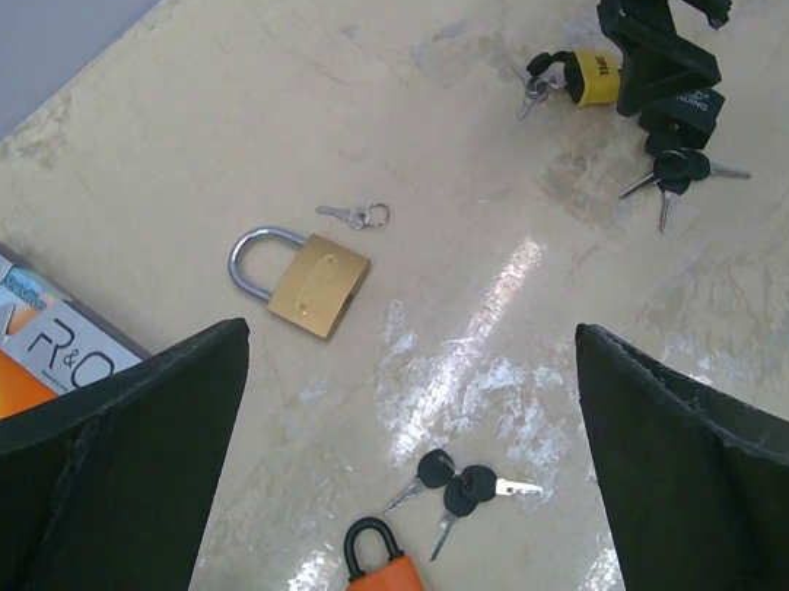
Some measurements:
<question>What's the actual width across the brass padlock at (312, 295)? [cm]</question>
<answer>6.3</answer>
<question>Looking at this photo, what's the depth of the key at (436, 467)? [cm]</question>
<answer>36.9</answer>
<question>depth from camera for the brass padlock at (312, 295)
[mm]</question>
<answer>405</answer>
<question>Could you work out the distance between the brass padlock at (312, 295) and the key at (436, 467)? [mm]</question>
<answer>145</answer>
